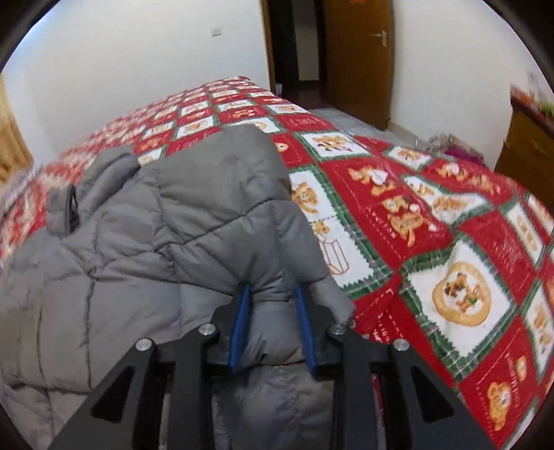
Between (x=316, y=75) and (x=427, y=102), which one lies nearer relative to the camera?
(x=427, y=102)

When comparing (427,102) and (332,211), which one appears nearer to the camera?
(332,211)

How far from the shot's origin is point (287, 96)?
253.1cm

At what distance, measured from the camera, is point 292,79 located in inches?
112.07

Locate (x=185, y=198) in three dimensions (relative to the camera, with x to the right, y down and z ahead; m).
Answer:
(-0.069, -0.032, 0.164)

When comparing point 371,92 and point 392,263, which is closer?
point 392,263

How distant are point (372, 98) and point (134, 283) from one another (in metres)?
2.21

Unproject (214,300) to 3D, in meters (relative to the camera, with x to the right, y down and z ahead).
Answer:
(-0.037, 0.042, 0.137)

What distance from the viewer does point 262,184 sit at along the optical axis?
151 mm

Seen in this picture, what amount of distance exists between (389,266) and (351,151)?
18.0cm

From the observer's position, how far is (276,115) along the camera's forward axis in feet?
1.16

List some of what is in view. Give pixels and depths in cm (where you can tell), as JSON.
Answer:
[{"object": "wooden cabinet", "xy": [530, 145]}, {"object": "open wooden door", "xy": [357, 59]}, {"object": "jacket", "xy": [194, 222], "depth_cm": 15.4}, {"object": "dark zipper", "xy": [71, 208]}]

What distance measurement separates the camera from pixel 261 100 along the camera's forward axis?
1.477ft

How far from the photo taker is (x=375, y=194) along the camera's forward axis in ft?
0.65

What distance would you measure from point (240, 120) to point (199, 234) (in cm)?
28.8

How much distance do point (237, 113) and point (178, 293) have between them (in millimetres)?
376

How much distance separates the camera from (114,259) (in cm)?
15.9

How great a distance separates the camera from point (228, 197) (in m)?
0.15
